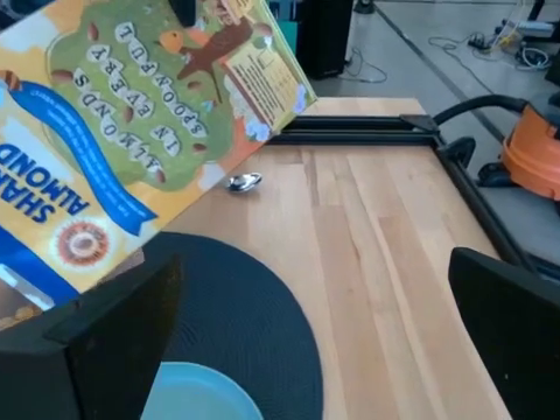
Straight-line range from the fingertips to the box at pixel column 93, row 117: 26cm.
